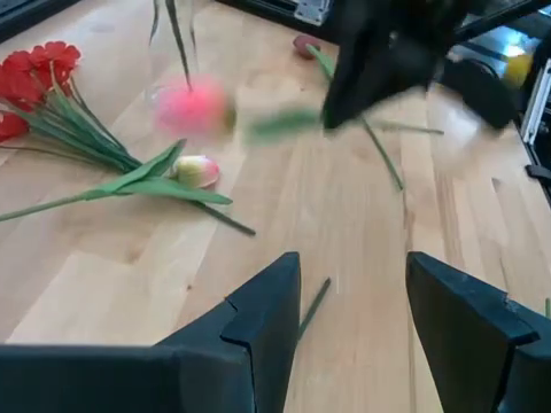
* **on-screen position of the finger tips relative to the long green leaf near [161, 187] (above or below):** Below
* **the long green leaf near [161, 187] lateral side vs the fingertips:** Left
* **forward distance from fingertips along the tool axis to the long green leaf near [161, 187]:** 21 cm
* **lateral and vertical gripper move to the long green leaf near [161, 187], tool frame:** Left 15 cm, down 4 cm
